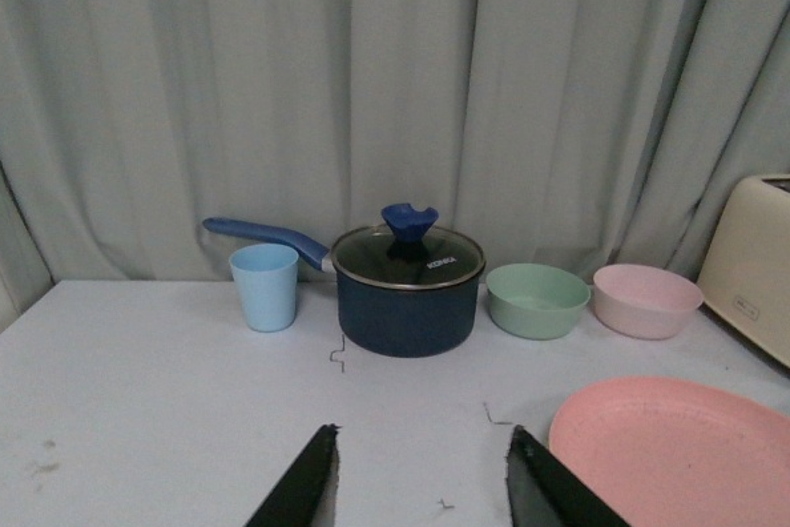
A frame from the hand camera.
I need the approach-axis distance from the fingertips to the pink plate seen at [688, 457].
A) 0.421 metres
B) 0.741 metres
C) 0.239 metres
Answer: C
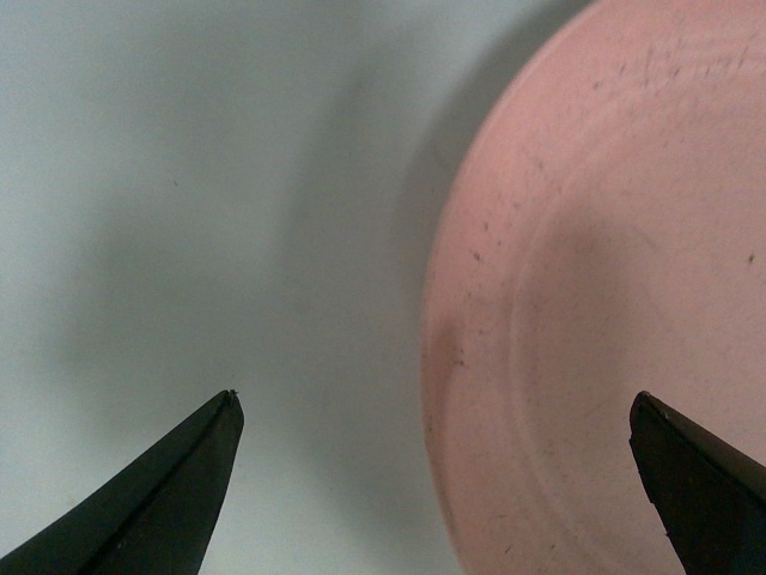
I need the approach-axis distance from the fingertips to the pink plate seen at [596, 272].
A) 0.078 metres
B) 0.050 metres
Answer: B
